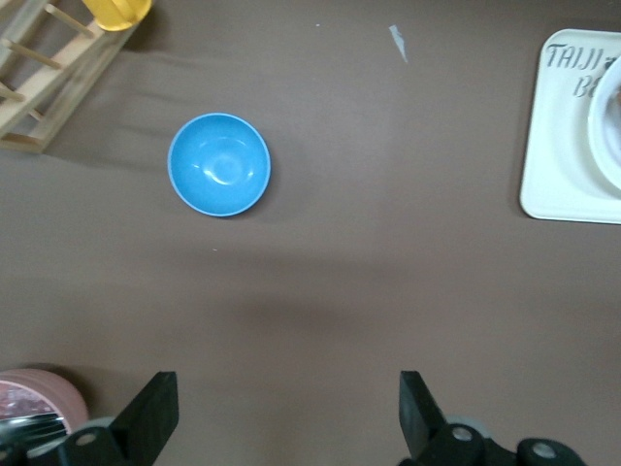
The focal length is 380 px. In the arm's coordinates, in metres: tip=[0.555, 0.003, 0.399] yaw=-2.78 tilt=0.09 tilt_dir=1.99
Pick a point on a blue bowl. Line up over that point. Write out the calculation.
Blue bowl: pixel (218, 155)
Spot straight below the gripper: (305, 231)
Offset right in the picture: about -0.119 m
Offset up in the picture: about 0.112 m
Picture right, in the arm's axes = (cos(yaw), sin(yaw)) = (cos(-2.78), sin(-2.78)) = (-0.935, -0.354)
Picture up, in the arm's axes = (-sin(yaw), cos(yaw)) = (0.354, -0.935)
Move = offset right * picture right + offset up * picture up = -0.119 * (-0.935, -0.354) + 0.112 * (0.354, -0.935) = (0.151, -0.063) m
Target = tip + move = (0.555, 0.003) + (0.151, -0.063) = (0.706, -0.060) m
Distance to move = sqrt(0.151^2 + (-0.063)^2) = 0.164 m
Lined up already (within 0.02 m)? 0.164 >= 0.02, so no
